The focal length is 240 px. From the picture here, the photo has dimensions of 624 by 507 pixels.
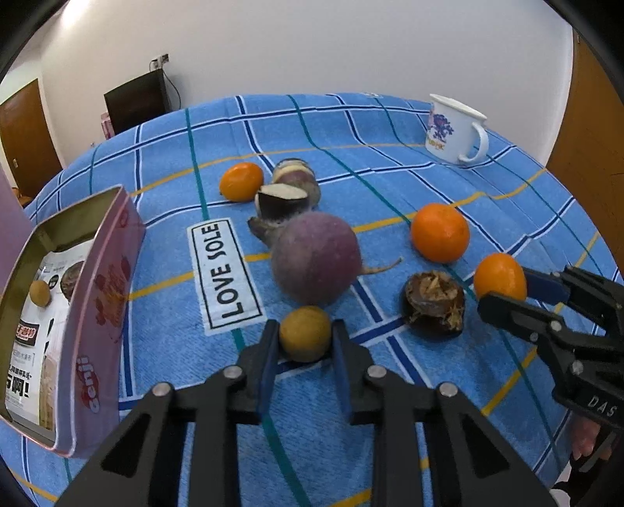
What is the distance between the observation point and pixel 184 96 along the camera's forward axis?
3.777 feet

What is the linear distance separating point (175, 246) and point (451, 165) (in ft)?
1.208

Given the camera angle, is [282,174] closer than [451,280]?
No

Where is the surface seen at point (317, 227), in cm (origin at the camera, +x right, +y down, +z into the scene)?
(0.6, -1.9, 11.1)

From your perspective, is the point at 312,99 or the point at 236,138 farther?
the point at 312,99

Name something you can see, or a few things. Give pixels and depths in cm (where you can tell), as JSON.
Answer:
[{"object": "white mug", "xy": [454, 130], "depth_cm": 25.6}, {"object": "small yellow fruit", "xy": [40, 290]}, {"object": "small yellow-brown fruit", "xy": [305, 333], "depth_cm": 10.4}, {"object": "open pink tin", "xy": [101, 280], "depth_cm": 10.8}, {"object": "dark husked fruit", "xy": [435, 304], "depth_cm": 11.2}, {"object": "small orange", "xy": [241, 181], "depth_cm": 19.0}]

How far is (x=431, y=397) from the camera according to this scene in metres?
0.065

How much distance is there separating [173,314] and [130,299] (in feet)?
0.143

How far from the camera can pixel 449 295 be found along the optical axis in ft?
0.375

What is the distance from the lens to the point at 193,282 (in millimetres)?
145

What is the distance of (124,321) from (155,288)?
0.111 ft

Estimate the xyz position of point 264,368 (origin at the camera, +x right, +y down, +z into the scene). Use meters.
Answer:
(-0.015, 0.038, 0.082)

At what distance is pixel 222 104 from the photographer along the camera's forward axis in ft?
0.880

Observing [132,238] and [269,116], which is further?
[269,116]

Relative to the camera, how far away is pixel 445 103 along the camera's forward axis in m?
0.234

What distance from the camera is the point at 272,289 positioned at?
0.144 meters

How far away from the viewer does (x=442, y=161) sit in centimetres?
29.4

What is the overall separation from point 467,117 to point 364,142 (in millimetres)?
167
